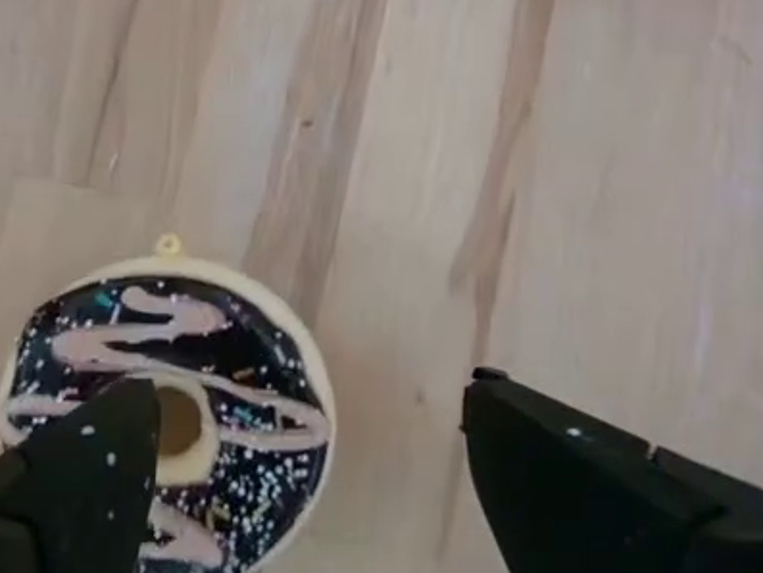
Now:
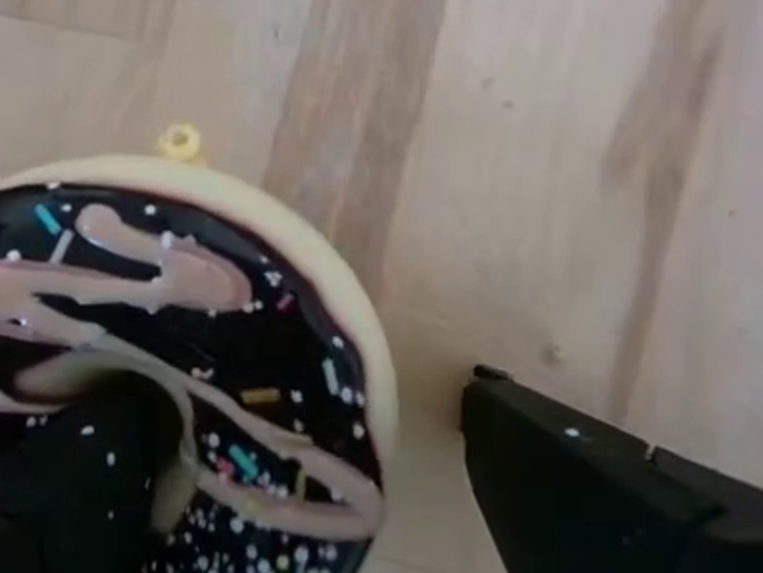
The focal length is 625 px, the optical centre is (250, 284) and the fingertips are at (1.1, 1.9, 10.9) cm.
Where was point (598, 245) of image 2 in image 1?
[447, 329]
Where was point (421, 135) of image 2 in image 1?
[336, 262]
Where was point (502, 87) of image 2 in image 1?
[386, 230]
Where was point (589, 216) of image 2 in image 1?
[441, 310]
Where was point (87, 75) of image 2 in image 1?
[125, 223]
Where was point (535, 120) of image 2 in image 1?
[406, 249]
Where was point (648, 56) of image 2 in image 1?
[473, 212]
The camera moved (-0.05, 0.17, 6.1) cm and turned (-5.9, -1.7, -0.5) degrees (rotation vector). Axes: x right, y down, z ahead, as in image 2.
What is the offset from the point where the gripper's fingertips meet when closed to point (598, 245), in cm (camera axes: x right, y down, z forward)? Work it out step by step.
Same point in image 1: (447, 329)
Lens distortion: small
Corrected for the turn = (447, 329) rotated by (5.9, 1.7, 0.5) degrees = (467, 266)
Shift in x = 467 - 598 = -131 px
Pixels from centre = 467 - 250 = 217 px
Depth = (focal length * move right - pixels from centre * move ahead) / shift = (625 * (-0.05) - 217 * 6.1) / (-131) = (-31.25 - 1323.7) / (-131) = -1354.95 / (-131) = 10.3 cm
Right of the camera = (x - centre x) * depth / focal length = (598 - 250) * 10.3 / 625 = 5.7 cm
Down from the camera = (y - centre y) * depth / focal length = (245 - 284) * 10.3 / 625 = -0.6 cm
From the fingertips = (right, down, depth) - fingertips = (5.7, -0.6, 10.3) - (1.1, 1.9, 10.9) = (4.6, -2.5, -0.6) cm
Between the fingers? no
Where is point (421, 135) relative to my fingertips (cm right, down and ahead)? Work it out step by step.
Same point in image 1: (336, 262)
Lens distortion: small
Corrected for the turn = (336, 262) rotated by (5.9, 1.7, 0.5) degrees = (356, 198)
Shift in x = 356 - 421 = -65 px
Pixels from centre = 356 - 250 = 106 px
Depth = (focal length * move right - pixels from centre * move ahead) / shift = (625 * (-0.05) - 106 * 6.1) / (-65) = (-31.25 - 646.6) / (-65) = -677.85 / (-65) = 10.4 cm
Right of the camera = (x - centre x) * depth / focal length = (421 - 250) * 10.4 / 625 = 2.8 cm
Down from the camera = (y - centre y) * depth / focal length = (135 - 284) * 10.4 / 625 = -2.5 cm
From the fingertips = (right, down, depth) - fingertips = (2.8, -2.5, 10.4) - (1.1, 1.9, 10.9) = (1.7, -4.4, -0.5) cm
Between the fingers? no
